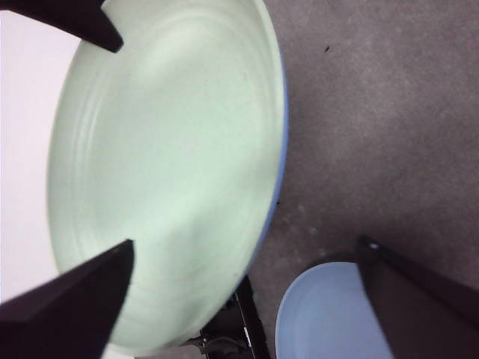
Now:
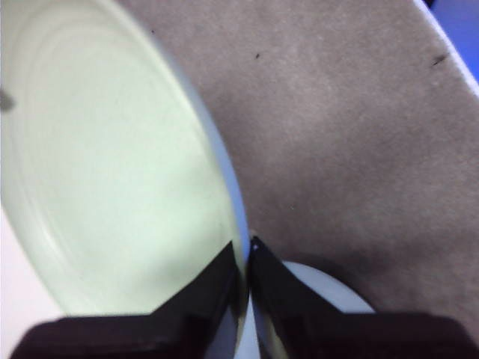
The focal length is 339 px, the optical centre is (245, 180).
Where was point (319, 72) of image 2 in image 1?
[395, 65]
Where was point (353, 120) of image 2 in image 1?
[433, 116]
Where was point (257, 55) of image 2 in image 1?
[327, 48]
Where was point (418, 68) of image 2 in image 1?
out of view
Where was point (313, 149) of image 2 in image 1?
[385, 146]
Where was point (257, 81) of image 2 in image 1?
[325, 75]
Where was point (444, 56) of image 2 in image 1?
out of view
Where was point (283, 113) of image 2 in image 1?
[352, 108]
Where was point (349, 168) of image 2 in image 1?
[425, 168]
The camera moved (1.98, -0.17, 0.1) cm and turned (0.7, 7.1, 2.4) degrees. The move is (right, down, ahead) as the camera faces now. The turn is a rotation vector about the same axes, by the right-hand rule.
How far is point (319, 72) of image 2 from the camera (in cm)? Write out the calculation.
Same point in image 1: (395, 65)
Lens distortion: small
Corrected for the turn = (395, 65) rotated by (-0.7, -7.1, -2.4) degrees = (342, 70)
Disparity in x = 342 − 319 = 23 px
Pixels from centre = 342 − 245 = 97 px
Depth = (focal length × move right − pixels from centre × move ahead) / disparity = (339 × 1.98 − 97 × 0.1) / 23 = (671.22 − 9.7) / 23 = 661.52 / 23 = 28.8 cm
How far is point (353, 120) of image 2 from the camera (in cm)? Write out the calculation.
Same point in image 1: (433, 116)
Lens distortion: small
Corrected for the turn = (433, 116) rotated by (-0.7, -7.1, -2.4) degrees = (378, 117)
Disparity in x = 378 − 353 = 25 px
Pixels from centre = 378 − 245 = 133 px
Depth = (focal length × move right − pixels from centre × move ahead) / disparity = (339 × 1.98 − 133 × 0.1) / 25 = (671.22 − 13.3) / 25 = 657.92 / 25 = 26.3 cm
